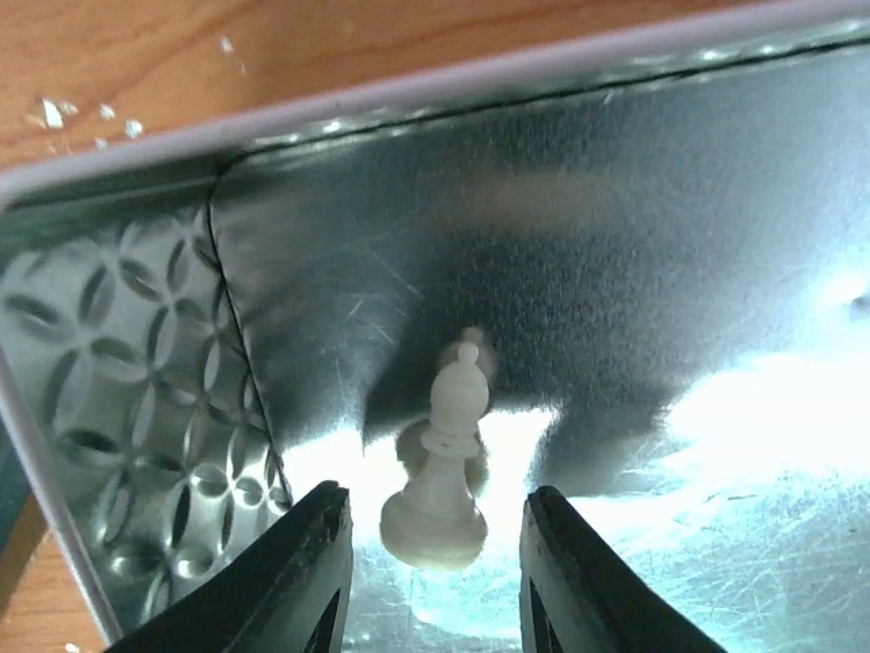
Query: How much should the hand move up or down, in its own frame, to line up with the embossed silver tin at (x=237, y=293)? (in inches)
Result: up: 1.3 inches
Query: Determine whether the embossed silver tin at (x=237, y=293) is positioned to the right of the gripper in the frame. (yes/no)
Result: no
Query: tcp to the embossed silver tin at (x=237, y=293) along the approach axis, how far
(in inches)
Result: roughly 0.8 inches
